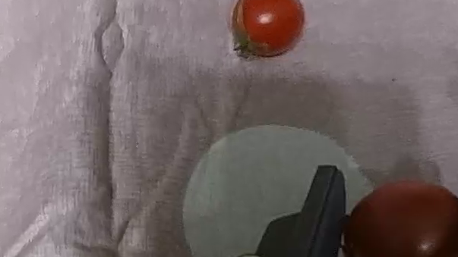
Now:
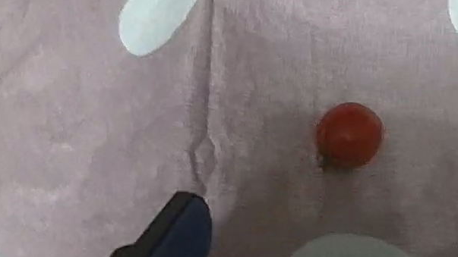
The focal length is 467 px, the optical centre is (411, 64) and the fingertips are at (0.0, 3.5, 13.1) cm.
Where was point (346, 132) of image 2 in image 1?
[264, 12]
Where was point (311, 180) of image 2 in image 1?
[229, 70]
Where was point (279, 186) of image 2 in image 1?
[194, 75]
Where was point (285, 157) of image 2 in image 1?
[200, 45]
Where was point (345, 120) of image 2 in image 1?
out of view
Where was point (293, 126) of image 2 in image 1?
[209, 14]
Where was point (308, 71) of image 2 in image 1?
out of view
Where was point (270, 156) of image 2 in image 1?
[183, 44]
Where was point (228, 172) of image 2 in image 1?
[137, 57]
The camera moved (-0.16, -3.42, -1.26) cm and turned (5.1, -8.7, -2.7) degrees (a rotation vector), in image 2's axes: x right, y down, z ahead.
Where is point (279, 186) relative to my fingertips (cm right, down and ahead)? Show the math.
Same point in image 1: (194, 75)
Lens distortion: too large to triangulate
Estimated depth: about 17.7 cm
Right of the camera: about -5.3 cm
Down from the camera: about 4.9 cm
Offset = (right, down, depth) - fingertips = (-5.3, 4.9, 17.7) - (0.0, 3.5, 13.1) = (-5.3, 1.4, 4.6) cm
Between the fingers? no
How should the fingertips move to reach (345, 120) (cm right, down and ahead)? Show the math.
Same point in image 1: out of view, so can't triangulate
Estimated depth: about 18.9 cm
Right of the camera = (x - centre x) * depth / focal length = (345 - 411) * 18.9 / 467 = -2.7 cm
Down from the camera = (y - centre y) * depth / focal length = (120 - 64) * 18.9 / 467 = 2.3 cm
Offset = (right, down, depth) - fingertips = (-2.7, 2.3, 18.9) - (0.0, 3.5, 13.1) = (-2.7, -1.2, 5.8) cm
Between the fingers? no
